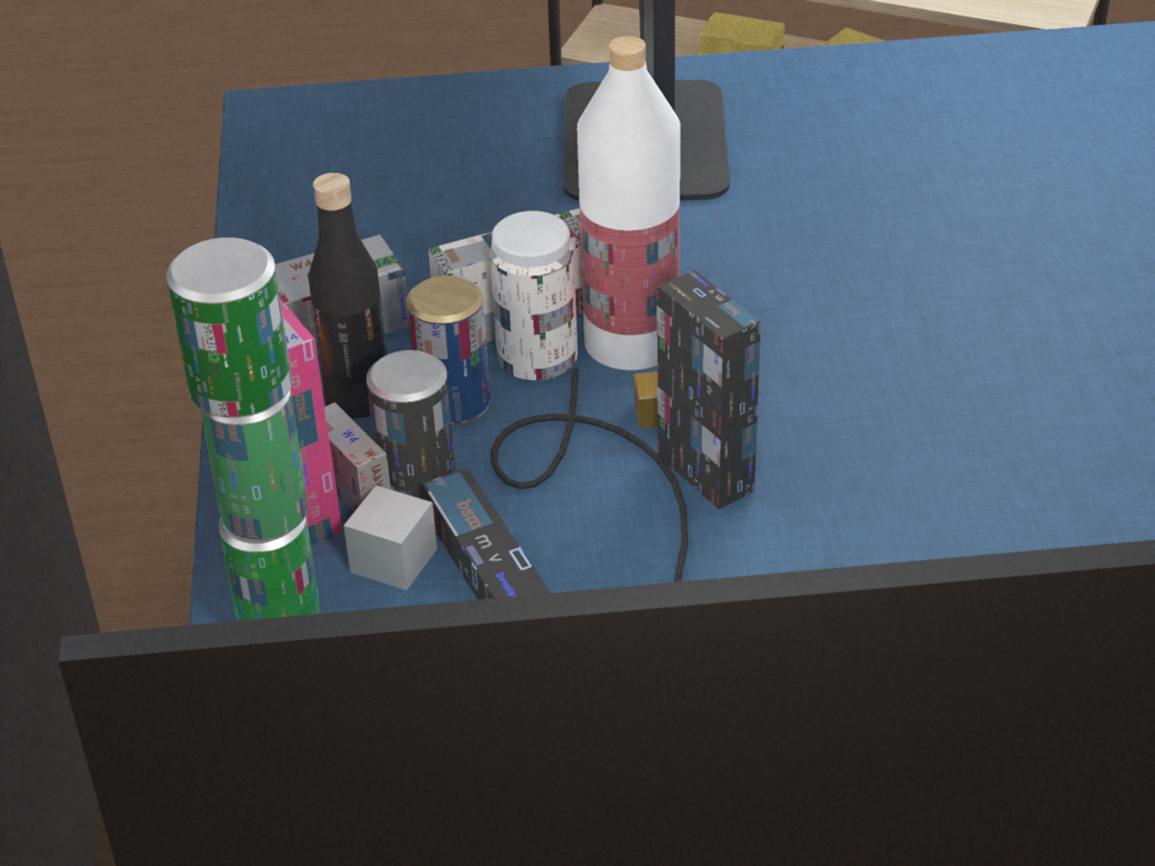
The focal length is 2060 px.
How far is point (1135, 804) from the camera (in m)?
1.366
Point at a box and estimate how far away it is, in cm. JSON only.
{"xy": [479, 539], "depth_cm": 165.9}
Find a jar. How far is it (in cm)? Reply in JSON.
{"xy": [533, 295], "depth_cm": 179.8}
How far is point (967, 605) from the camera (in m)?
1.225
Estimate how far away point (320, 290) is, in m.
1.750
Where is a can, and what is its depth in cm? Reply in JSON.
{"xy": [412, 419], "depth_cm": 167.9}
